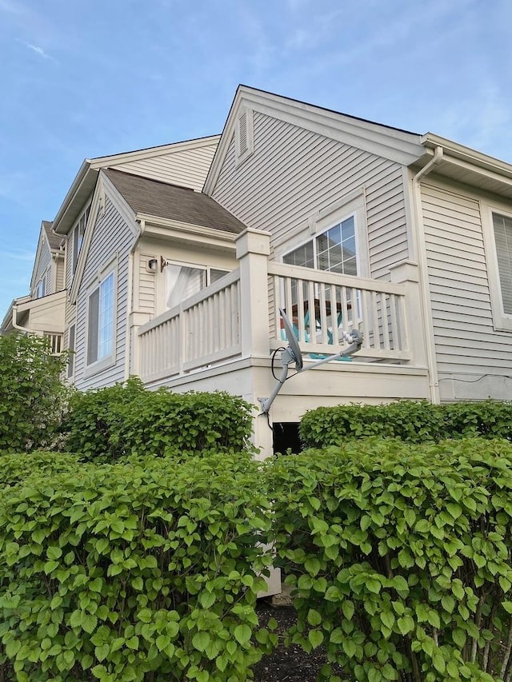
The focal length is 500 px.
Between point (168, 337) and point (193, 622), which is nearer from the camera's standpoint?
point (193, 622)

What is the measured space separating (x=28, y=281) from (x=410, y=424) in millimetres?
25077

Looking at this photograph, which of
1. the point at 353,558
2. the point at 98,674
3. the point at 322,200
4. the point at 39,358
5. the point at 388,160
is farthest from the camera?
the point at 322,200

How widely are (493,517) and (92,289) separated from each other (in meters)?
10.7

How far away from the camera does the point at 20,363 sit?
15.8 ft

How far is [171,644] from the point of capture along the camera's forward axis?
175 cm

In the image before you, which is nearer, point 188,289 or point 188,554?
point 188,554

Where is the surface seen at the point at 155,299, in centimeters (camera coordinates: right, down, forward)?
(-174, -72, 873)

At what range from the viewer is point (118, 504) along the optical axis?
6.18ft

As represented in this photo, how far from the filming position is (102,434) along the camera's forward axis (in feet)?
16.0

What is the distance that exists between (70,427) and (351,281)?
3.32m

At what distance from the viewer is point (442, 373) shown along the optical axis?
6.06 metres

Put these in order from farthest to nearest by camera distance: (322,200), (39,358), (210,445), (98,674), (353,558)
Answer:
(322,200) → (39,358) → (210,445) → (353,558) → (98,674)

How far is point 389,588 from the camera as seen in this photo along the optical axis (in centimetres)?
201

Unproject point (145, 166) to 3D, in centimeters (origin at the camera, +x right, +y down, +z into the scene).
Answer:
(-292, -460, 1327)

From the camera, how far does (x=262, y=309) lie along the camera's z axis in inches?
185

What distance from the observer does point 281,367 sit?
15.3 feet

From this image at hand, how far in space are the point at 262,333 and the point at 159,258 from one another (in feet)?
15.2

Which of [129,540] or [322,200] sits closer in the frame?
[129,540]

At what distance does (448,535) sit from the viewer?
1.92m

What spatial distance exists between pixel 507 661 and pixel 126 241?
8.47 metres

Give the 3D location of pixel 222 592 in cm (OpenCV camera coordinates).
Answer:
(-13, 95, 189)

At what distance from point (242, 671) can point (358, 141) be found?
22.7 ft
